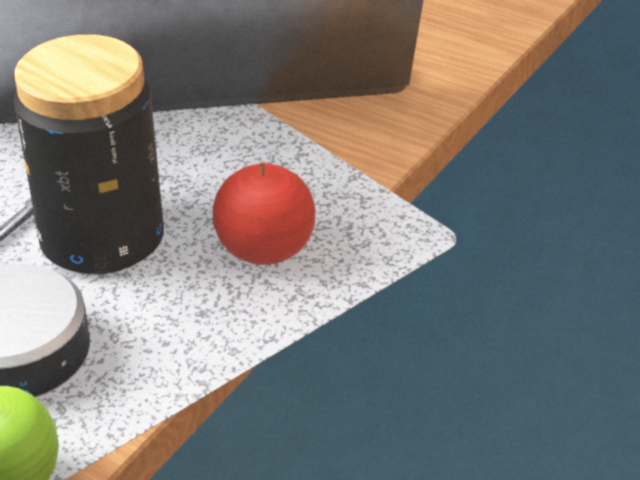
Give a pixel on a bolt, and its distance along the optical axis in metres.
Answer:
[16,220], 0.831 metres

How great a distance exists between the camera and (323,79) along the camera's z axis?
3.073ft

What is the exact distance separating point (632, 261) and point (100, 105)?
1264 millimetres

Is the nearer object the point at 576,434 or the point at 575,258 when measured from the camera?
the point at 576,434

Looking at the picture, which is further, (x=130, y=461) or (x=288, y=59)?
(x=288, y=59)

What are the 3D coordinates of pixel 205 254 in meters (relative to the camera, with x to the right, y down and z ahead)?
(-0.071, 0.009, 0.817)

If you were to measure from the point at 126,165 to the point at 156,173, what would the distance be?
0.122ft

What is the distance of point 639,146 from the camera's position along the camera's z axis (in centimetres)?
207.4

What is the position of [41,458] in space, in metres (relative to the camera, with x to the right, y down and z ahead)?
(-0.136, 0.106, 0.640)

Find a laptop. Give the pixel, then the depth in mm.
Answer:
(230, 46), 892 mm

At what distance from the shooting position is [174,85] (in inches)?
36.23

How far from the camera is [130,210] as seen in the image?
2.544ft

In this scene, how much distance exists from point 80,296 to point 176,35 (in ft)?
0.72

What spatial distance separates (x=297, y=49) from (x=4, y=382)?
1.073 feet

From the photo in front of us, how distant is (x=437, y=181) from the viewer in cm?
200.4

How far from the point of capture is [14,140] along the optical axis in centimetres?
91.5

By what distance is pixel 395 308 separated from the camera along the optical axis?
5.834 feet

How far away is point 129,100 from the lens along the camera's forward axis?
2.426ft

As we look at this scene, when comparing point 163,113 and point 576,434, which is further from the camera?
point 576,434
